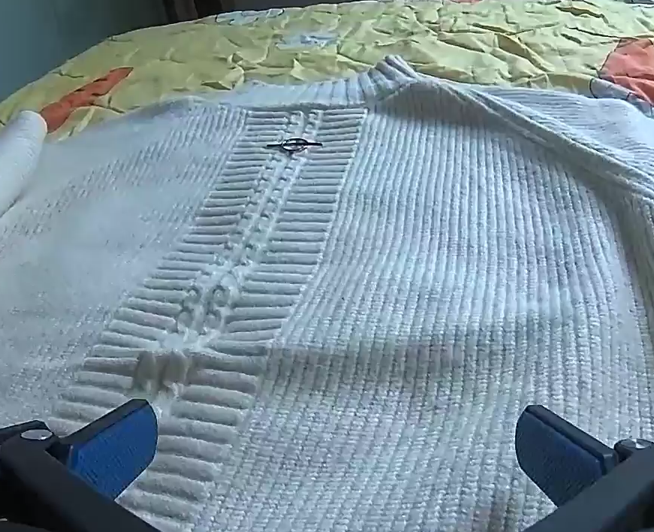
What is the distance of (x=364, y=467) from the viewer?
7.04 inches

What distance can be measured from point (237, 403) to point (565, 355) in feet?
0.41

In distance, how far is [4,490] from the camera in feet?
0.24

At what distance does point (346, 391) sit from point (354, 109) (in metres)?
0.25

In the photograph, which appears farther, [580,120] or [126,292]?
[580,120]

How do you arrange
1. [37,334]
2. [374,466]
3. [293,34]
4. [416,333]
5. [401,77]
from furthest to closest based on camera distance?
[293,34] → [401,77] → [37,334] → [416,333] → [374,466]

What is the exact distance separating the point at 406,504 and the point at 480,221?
0.16 metres

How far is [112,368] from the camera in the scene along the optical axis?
0.760ft

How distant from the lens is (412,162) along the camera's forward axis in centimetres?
33.1

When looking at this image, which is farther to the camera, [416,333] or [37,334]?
[37,334]

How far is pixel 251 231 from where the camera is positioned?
303mm

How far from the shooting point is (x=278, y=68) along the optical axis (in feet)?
1.73

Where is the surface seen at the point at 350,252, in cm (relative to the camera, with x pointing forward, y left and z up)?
(27.2, -1.1, 0.7)

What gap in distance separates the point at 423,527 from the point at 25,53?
1.26 meters

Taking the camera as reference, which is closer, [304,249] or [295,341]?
[295,341]

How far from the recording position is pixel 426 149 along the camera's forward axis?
33.9cm

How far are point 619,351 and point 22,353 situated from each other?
271 mm

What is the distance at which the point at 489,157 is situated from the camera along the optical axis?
1.044 ft

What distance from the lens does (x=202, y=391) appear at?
0.701 feet

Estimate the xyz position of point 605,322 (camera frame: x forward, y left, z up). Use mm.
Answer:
(198, -109, -22)

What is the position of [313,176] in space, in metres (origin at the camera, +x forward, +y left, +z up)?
(0.338, 0.008, 0.055)

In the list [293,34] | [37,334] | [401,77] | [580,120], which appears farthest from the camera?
[293,34]

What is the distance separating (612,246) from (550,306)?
1.92 inches
